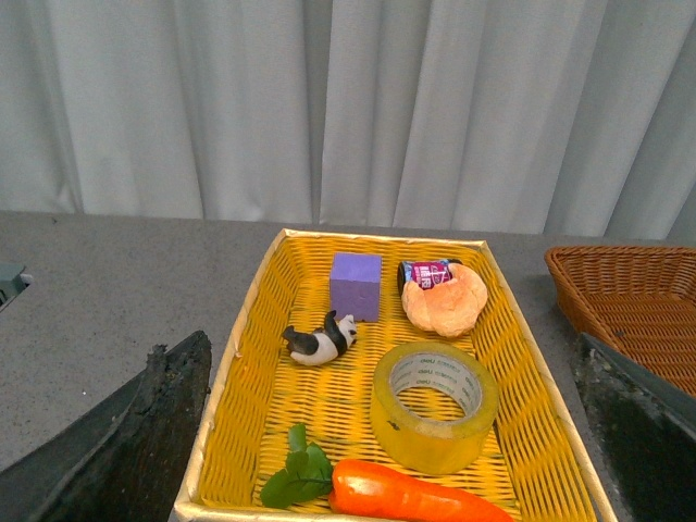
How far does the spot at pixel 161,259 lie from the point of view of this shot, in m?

0.627 m

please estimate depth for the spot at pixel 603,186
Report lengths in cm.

71.4 cm

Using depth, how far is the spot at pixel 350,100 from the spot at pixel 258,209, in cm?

24.1 cm

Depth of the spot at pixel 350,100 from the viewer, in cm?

61.5 cm

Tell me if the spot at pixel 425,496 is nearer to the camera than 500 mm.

Yes

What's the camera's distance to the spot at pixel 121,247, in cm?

65.2 cm

